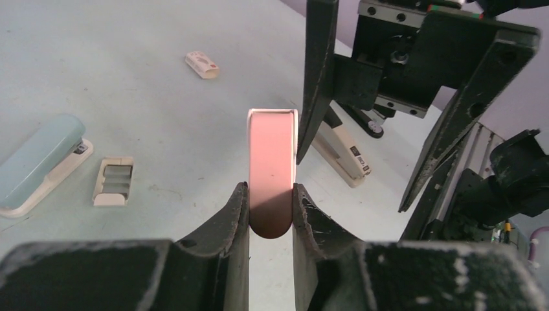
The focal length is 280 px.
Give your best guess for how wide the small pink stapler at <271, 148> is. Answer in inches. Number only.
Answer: 0.9
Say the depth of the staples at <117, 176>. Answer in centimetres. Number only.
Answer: 31.6
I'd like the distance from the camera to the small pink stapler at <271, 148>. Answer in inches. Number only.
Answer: 5.5
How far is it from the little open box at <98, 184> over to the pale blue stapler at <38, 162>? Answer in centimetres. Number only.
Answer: 5.7
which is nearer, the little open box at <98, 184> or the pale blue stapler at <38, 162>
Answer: pale blue stapler
